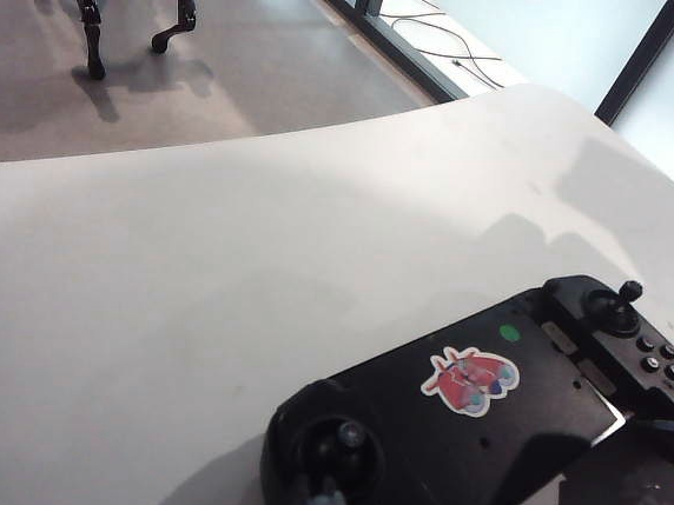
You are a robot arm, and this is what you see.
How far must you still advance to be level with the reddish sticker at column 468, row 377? 12.6 cm from the fingertips.
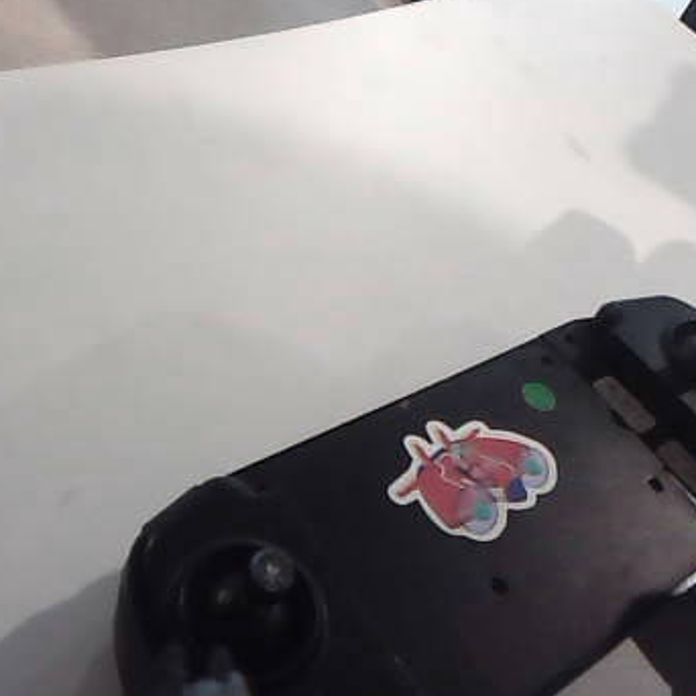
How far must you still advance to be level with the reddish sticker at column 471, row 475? 12.7 cm from the fingertips.
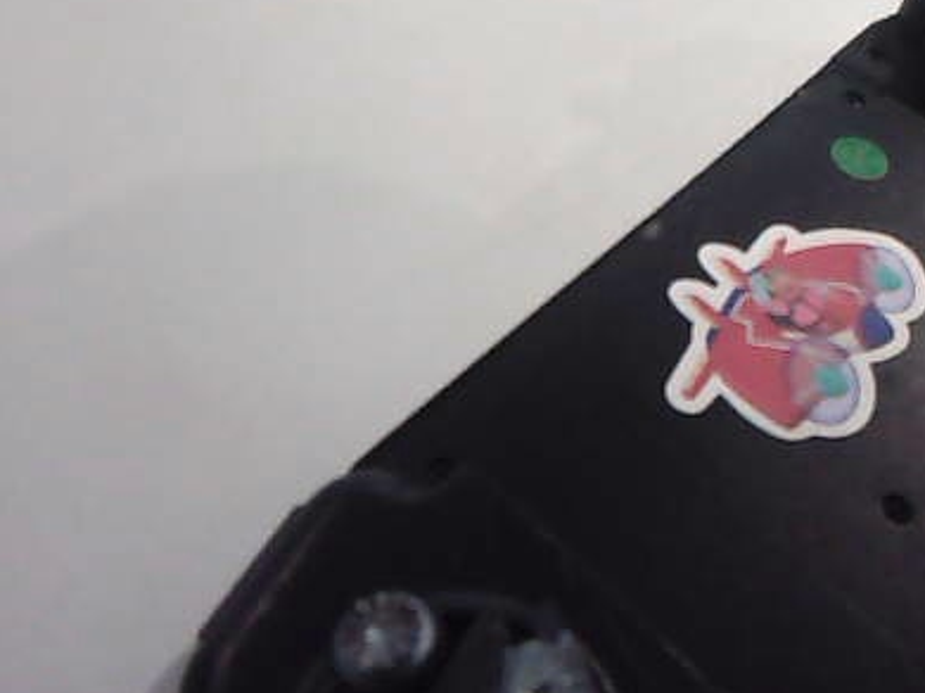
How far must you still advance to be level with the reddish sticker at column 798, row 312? 7.0 cm from the fingertips.
